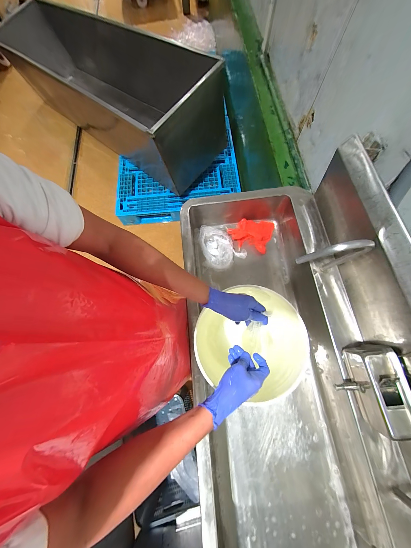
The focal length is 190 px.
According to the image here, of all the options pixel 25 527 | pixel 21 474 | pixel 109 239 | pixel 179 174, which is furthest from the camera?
pixel 179 174

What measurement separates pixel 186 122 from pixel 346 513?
187.6cm

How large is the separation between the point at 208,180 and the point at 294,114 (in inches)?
33.82

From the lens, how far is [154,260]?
408 millimetres

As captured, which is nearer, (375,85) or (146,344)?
(146,344)

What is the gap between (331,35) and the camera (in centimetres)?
69.6

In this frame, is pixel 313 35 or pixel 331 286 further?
pixel 313 35

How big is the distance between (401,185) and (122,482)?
2.946ft

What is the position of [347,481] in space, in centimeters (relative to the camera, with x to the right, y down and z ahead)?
(46.9, 68.7, 62.4)

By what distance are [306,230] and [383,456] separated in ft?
2.316

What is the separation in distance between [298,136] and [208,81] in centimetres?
61.3

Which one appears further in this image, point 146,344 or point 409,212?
point 409,212

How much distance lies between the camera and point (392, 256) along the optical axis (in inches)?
17.78

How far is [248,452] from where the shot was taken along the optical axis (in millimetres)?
677

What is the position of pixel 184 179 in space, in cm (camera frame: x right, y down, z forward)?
(-16.6, -73.2, 146.4)

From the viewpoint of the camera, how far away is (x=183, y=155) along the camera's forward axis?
122.9 centimetres

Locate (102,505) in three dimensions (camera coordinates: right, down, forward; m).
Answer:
(-0.146, 0.328, 0.268)

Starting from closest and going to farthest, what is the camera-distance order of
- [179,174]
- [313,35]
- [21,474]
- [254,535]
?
[21,474] → [254,535] → [313,35] → [179,174]

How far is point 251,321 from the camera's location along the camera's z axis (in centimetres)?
50.3

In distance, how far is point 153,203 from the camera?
5.556 feet

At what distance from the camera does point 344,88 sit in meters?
0.709

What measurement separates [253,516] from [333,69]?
1653mm

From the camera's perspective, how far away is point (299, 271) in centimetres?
87.0
